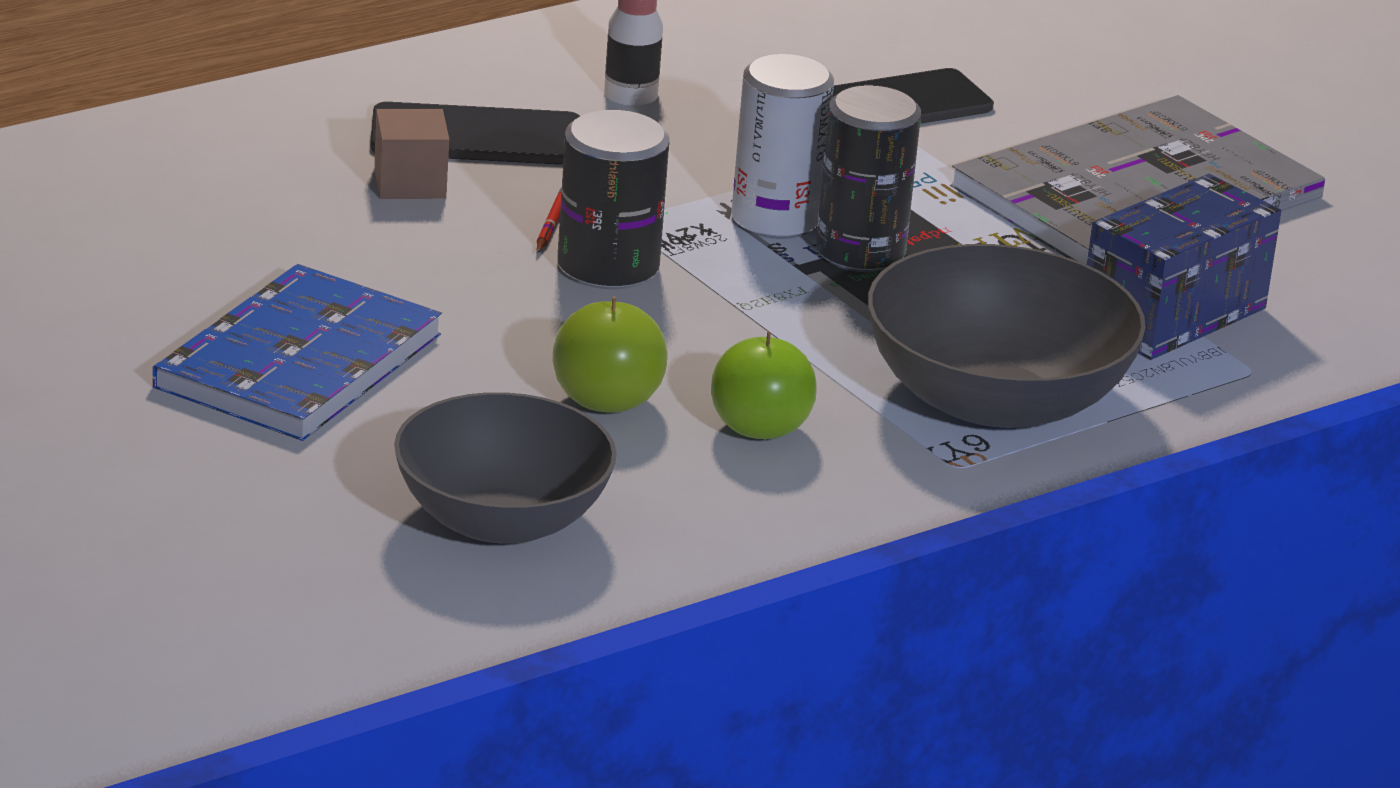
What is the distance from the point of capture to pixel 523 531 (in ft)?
8.960

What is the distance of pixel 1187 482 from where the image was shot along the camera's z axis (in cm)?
249.2

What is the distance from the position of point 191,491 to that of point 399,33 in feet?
8.757

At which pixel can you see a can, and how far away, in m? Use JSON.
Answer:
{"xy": [868, 178], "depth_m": 3.075}

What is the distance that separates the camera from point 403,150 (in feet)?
10.320

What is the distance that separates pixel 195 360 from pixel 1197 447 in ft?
2.449

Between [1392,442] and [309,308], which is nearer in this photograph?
[1392,442]

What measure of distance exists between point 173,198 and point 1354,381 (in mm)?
863

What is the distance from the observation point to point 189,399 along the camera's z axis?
289.4 cm

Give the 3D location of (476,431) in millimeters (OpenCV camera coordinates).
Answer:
(-147, 25, 2830)

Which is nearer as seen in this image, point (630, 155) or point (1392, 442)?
point (1392, 442)

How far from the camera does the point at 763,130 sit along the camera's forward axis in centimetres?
310.8

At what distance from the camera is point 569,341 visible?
288.8 cm

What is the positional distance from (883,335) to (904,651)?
0.525 metres

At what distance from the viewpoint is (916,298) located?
3010 millimetres

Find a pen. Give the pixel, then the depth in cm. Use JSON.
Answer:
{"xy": [549, 223], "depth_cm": 313.2}

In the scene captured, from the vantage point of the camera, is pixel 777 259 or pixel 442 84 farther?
pixel 442 84

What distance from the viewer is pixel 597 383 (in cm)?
288.1

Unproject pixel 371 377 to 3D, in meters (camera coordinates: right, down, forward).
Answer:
(-0.223, -0.011, 2.925)
